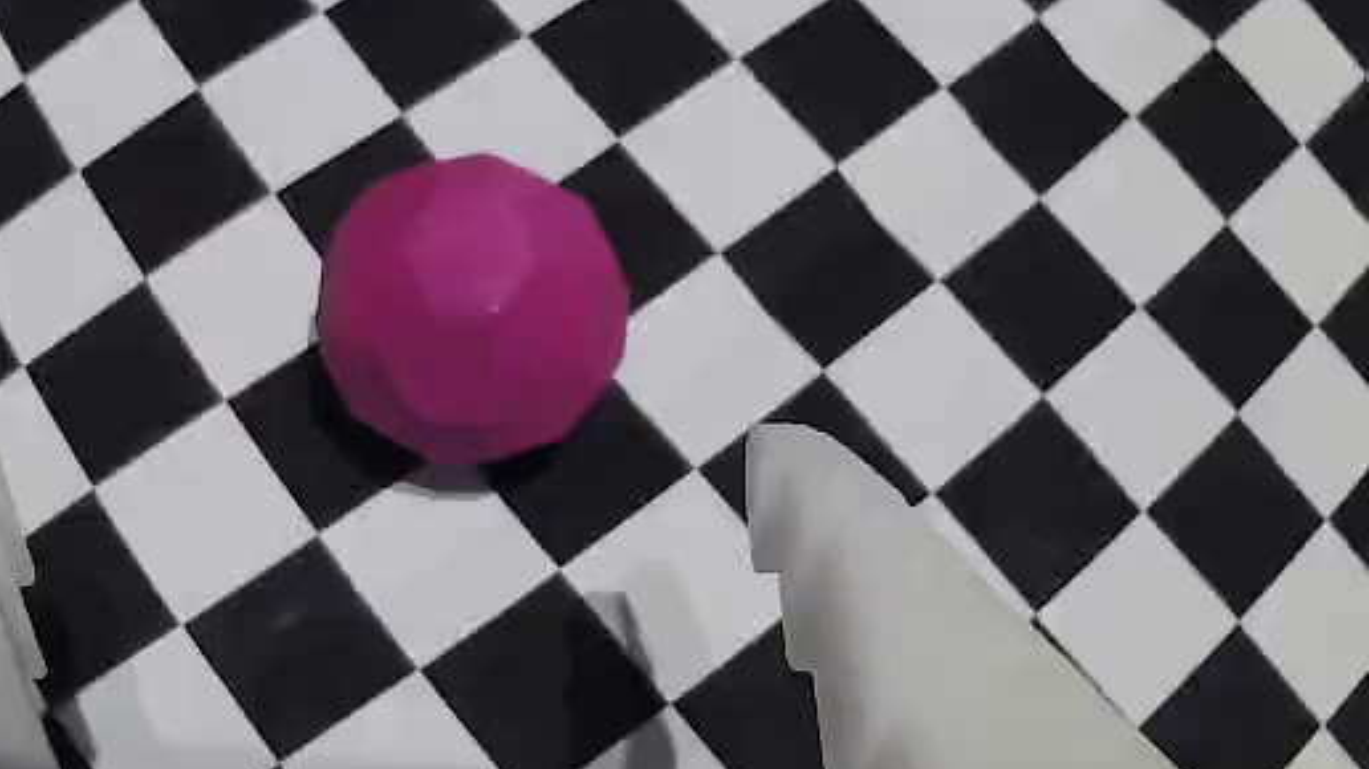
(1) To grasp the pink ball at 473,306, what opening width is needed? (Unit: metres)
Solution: Probably around 0.03 m.
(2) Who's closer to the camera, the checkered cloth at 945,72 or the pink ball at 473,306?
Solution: Looks like the pink ball.
